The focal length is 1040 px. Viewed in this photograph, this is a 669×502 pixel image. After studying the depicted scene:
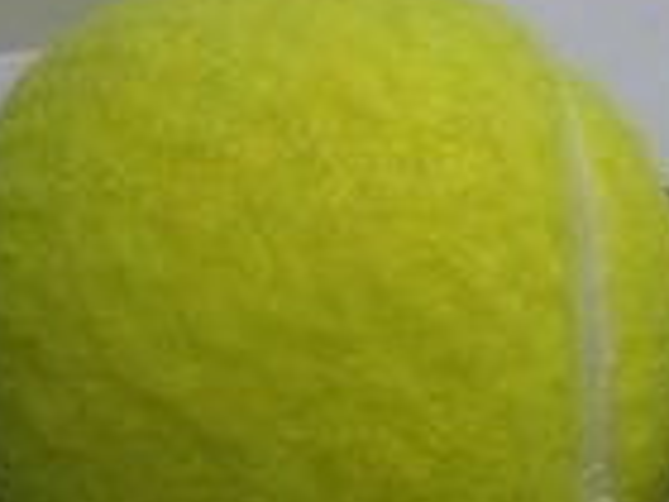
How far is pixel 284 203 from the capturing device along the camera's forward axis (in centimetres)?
5.8

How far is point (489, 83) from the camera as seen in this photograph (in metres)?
0.07

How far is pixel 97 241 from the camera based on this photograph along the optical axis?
59 mm

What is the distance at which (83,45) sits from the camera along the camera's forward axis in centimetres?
6.9

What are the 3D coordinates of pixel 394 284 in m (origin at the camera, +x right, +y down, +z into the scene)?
(0.003, 0.002, 0.058)

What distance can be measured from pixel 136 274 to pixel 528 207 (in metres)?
0.02

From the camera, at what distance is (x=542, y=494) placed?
0.200 ft

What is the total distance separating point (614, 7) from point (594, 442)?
0.29m

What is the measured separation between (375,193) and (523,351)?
1.2cm

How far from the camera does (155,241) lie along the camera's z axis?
0.189 ft

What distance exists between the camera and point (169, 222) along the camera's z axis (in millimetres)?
58

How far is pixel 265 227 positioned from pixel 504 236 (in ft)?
0.04

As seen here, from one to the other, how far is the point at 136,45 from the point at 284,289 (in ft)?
0.07

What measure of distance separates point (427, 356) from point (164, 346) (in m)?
0.01

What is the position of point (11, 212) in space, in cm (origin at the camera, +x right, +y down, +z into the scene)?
(-2.0, -0.2, 6.3)

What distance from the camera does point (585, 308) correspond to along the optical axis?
0.205 feet

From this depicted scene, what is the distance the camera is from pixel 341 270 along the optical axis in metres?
0.06

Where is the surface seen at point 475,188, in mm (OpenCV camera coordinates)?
(8, -3, 60)
